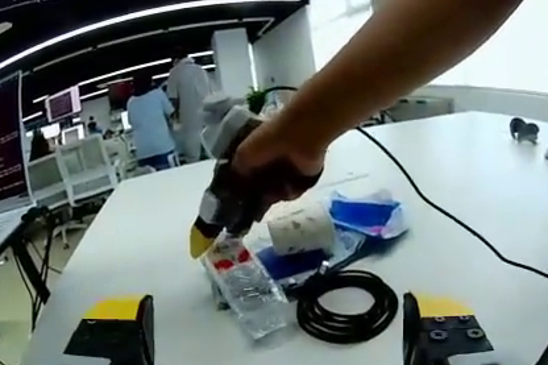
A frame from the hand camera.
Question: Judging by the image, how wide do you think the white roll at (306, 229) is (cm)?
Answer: roughly 5.6 cm

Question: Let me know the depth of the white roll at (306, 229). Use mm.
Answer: The white roll at (306, 229) sits about 367 mm away.

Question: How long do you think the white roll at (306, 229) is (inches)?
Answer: I'd put the white roll at (306, 229) at 3.3 in.

